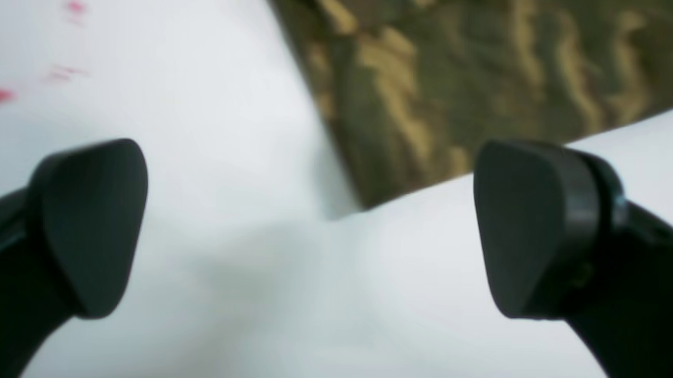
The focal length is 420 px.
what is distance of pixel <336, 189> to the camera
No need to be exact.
Maybe 18 centimeters.
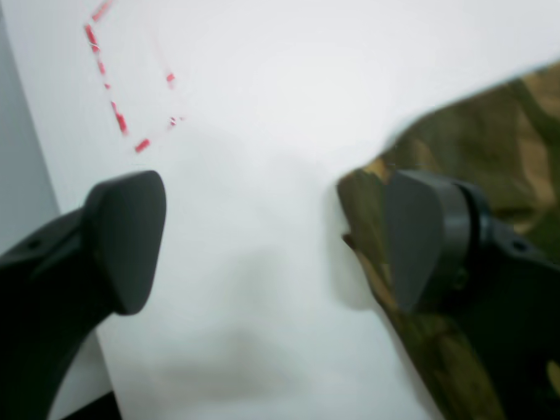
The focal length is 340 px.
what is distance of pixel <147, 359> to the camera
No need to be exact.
Maybe 34 centimeters.
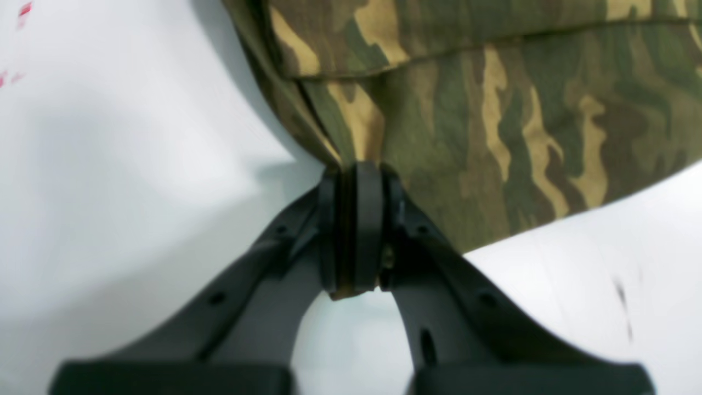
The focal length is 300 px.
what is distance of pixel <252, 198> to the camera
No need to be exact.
Maybe 12 centimeters.
